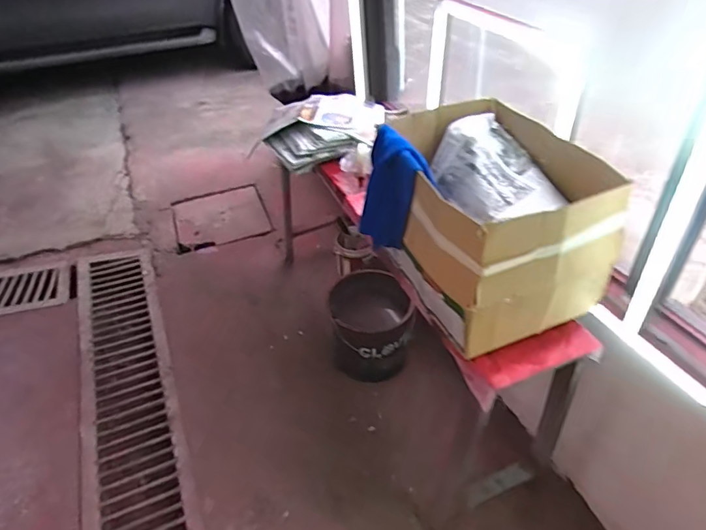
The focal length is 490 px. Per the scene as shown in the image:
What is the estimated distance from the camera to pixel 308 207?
2.208 m

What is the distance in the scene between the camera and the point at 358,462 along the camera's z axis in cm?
151.9

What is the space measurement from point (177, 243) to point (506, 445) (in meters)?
1.811

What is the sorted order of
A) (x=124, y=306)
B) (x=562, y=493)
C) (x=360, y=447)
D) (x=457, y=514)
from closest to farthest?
(x=457, y=514)
(x=562, y=493)
(x=360, y=447)
(x=124, y=306)

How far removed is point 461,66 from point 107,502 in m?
1.689

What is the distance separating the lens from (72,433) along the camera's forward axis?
5.446 feet

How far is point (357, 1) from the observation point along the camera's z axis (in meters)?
1.723

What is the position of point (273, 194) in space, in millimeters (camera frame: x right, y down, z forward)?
(-455, -406, 2781)

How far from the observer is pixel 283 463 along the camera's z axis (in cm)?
154.6

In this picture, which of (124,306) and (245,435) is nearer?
(245,435)

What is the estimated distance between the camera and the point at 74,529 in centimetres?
142.8

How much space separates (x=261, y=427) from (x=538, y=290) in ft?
3.693

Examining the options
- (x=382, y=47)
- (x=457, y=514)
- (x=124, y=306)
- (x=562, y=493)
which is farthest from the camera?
(x=124, y=306)

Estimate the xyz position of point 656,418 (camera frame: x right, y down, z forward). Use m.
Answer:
(0.676, 0.341, 1.080)

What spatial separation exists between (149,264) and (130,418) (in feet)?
2.901

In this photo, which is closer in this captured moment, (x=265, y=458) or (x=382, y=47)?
(x=265, y=458)

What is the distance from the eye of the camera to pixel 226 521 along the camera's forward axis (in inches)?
56.10

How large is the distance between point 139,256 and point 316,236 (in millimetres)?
913

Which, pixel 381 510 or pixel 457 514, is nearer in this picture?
pixel 457 514

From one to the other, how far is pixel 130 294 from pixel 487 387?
70.47 inches

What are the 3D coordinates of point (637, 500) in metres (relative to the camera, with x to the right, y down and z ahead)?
(0.716, 0.593, 1.223)

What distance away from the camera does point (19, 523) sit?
56.51 inches

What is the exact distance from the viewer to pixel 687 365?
0.922 m
